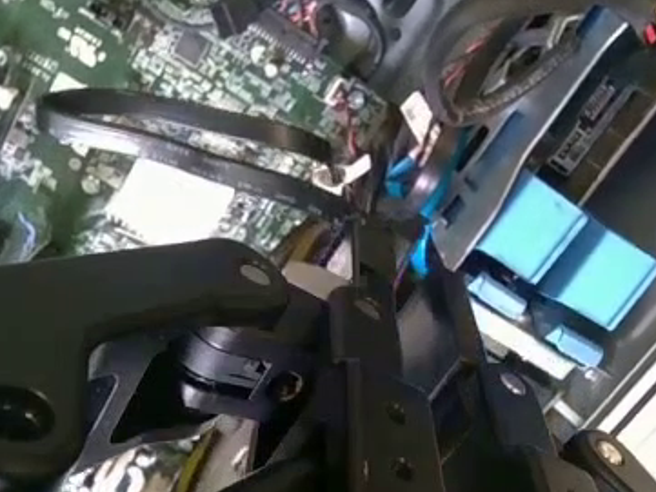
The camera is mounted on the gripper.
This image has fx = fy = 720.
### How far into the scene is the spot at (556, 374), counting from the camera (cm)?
About 22.6 centimetres.

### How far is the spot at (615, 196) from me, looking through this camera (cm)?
About 29.0 centimetres.

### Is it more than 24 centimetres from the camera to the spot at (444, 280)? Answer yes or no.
No.

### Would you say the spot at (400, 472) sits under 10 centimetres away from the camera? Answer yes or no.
Yes.

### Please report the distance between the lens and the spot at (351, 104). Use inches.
About 13.0 inches.

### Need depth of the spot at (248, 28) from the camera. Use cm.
About 31.9 centimetres.

